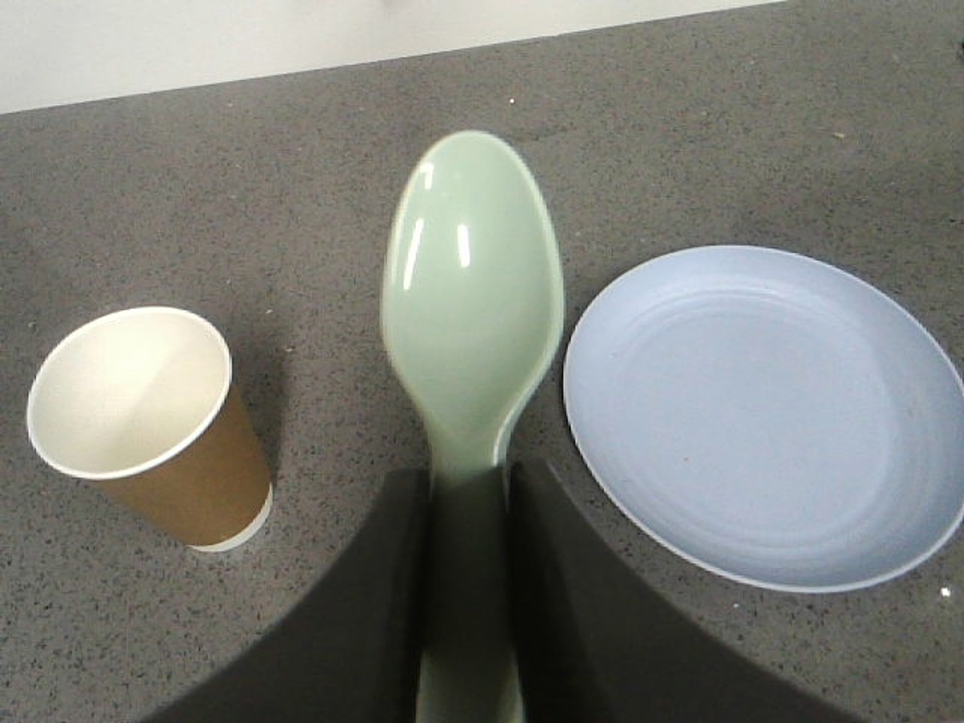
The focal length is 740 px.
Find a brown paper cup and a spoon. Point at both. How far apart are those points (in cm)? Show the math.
Brown paper cup: pixel (136, 410), depth ≈ 37.2 cm
Spoon: pixel (473, 305), depth ≈ 13.1 cm
Offset across the image ≈ 17.1 cm
Depth offset = 37.2 − 13.1 = 24.1 cm
Straight-line distance = √(offset across the image² + depth offset²) = √(17.1² + 24.1²) = 29.6 cm
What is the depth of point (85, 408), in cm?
35.4
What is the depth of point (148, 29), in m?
0.620
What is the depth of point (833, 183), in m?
0.554
